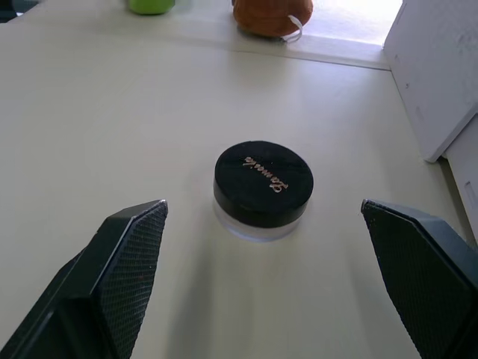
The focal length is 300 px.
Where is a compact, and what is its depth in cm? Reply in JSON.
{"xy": [263, 181], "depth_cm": 15.3}
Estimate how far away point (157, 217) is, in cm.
9.3
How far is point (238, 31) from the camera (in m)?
0.335
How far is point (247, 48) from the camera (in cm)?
30.9
